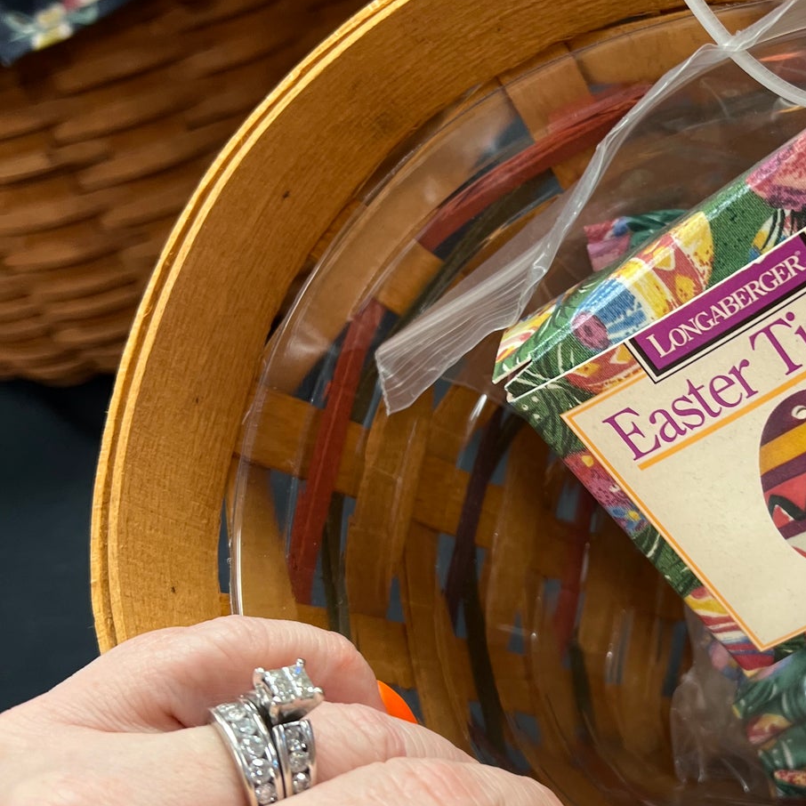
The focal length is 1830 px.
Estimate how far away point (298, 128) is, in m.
0.321
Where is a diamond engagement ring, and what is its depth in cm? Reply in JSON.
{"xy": [271, 735], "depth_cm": 25.8}
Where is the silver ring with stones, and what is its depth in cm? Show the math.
Pixel: (251, 750)
Opposite edges: (230, 700), (271, 801)
Size in the image = sqrt((271 - 230)**2 + (801 - 700)**2) = 109 px
Real size ~ 1.5 cm
Distance = focal length * real size / size in the image = 1830 * 1.5 / 109 = 25.2 cm
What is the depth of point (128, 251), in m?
0.466
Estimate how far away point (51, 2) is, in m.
0.408
